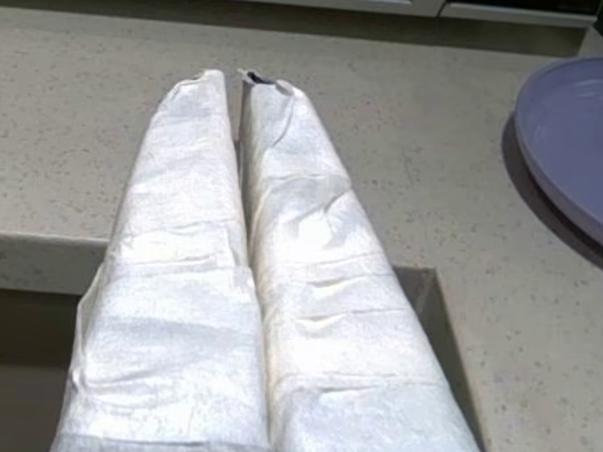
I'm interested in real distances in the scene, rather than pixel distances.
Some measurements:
How long would a straight line from the point at column 6, row 24 to the point at column 28, row 354 be?
roughly 20.8 centimetres
Work out how far the point at column 108, row 15 is from the camera's viewpoint.
Somewhere near 54.3 centimetres.
Give me the direct distance from the point at column 494, row 232 to the point at column 88, row 188.
approx 20.6 centimetres
